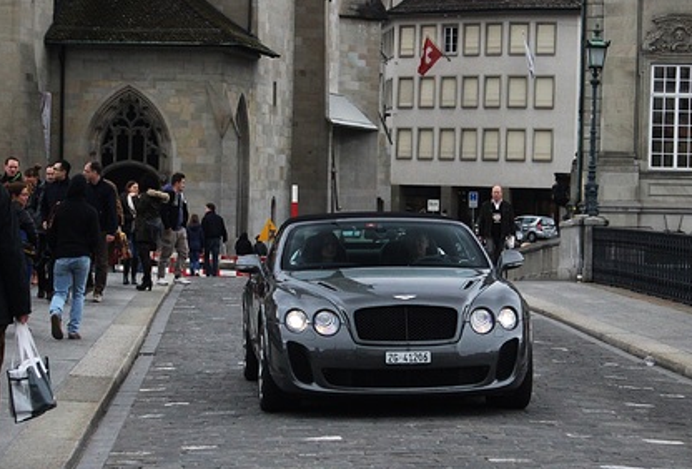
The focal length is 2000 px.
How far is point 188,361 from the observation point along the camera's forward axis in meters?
20.1

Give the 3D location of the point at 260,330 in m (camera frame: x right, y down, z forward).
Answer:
(-0.66, 0.74, 15.37)

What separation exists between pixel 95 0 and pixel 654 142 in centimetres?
1575

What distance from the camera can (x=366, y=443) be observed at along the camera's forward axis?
13.1m

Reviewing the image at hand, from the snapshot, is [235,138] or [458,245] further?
[235,138]

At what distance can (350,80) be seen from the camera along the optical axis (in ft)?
250

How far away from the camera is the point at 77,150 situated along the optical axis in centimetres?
5345

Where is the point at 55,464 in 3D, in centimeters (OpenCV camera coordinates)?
(-169, 134, 1163)

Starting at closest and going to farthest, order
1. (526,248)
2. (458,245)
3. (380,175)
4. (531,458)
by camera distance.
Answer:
1. (531,458)
2. (458,245)
3. (526,248)
4. (380,175)

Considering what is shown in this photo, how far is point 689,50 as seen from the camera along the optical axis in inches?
1999

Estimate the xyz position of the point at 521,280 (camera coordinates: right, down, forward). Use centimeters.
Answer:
(378, 98, 4289)

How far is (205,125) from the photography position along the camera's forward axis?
54.1 m

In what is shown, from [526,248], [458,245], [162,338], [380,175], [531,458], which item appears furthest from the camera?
[380,175]

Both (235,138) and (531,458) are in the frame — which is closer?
(531,458)

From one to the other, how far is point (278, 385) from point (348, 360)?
23.6 inches

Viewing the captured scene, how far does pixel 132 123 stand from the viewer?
5406 centimetres

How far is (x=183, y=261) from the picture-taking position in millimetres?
37631

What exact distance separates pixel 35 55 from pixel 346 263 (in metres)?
36.4

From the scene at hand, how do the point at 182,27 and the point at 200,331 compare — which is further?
the point at 182,27

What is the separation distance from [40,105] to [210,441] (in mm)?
38473

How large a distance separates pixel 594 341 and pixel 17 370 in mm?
13869

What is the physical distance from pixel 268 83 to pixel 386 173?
19125 millimetres

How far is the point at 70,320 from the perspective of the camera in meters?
21.1
